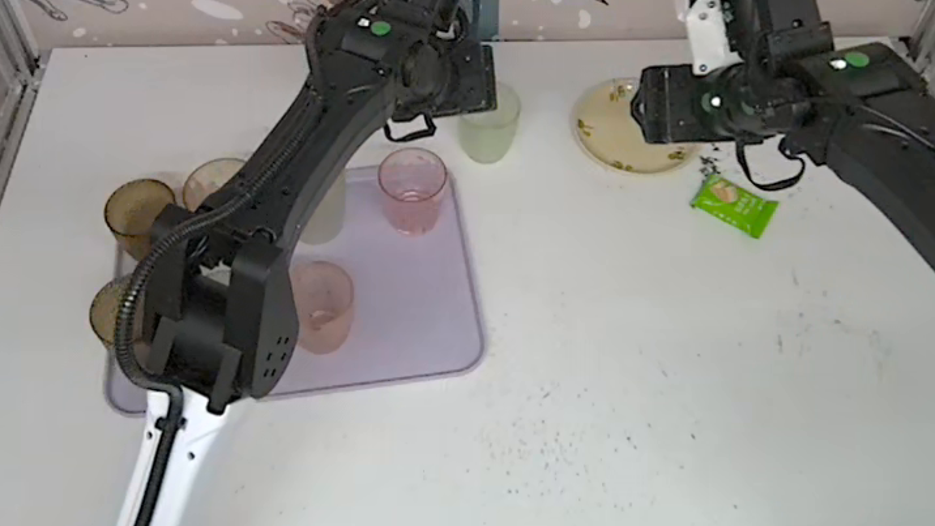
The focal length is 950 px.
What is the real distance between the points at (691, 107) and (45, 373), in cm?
67.0
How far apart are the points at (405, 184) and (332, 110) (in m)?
0.38
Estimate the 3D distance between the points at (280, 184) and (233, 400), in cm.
14.8
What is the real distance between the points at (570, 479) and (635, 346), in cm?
15.3
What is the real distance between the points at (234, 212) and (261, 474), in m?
0.37
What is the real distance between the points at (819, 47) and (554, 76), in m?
0.56
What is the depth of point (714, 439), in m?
0.90
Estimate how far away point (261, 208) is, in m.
0.63
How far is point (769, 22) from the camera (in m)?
0.67
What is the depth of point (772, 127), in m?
0.65
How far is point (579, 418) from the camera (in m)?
0.91
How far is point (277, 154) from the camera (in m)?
0.66
